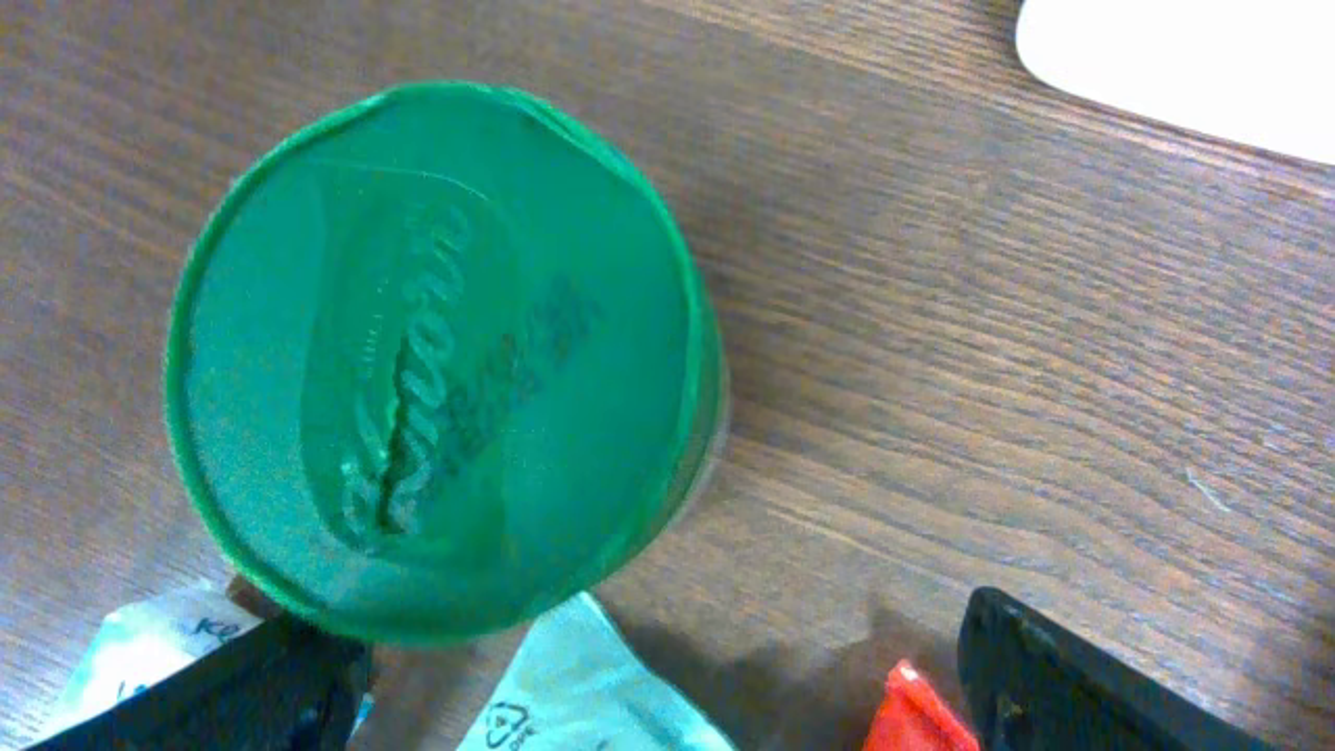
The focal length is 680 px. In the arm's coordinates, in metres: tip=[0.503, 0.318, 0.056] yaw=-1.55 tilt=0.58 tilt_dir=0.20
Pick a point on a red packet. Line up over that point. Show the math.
Red packet: pixel (906, 718)
Spot straight below the gripper: (693, 565)
Gap right in the image ≈ 0.042 m
Gap up in the image ≈ -0.027 m
Image right, in the arm's axes = (cos(yaw), sin(yaw)) = (cos(-1.55), sin(-1.55)) = (0.021, -1.000)
Image up, in the arm's axes = (-sin(yaw), cos(yaw)) = (1.000, 0.021)
Move = gap right × image right + gap up × image up = 0.042 × (0.021, -1.000) + (-0.027) × (1.000, 0.021) = (-0.026, -0.043) m
New position = tip + move = (0.503, 0.318) + (-0.026, -0.043) = (0.477, 0.275) m
Length of the move = √((-0.026)² + (-0.043)²) = 0.050 m
Lined up before the move (within 0.02 m)? 0.050 ≥ 0.02, so no
